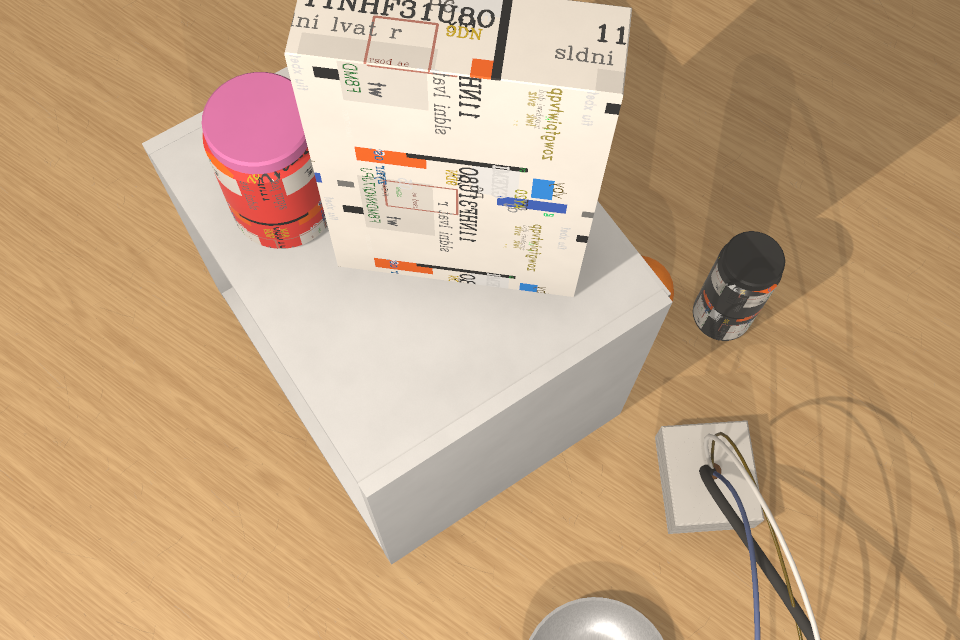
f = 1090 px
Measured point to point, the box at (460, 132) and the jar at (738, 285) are 48 centimeters apart.
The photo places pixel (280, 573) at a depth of 108 centimeters.
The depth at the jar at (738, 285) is 106 centimeters.
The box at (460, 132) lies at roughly 66 centimeters from the camera.
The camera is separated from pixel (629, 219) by 124 centimeters.
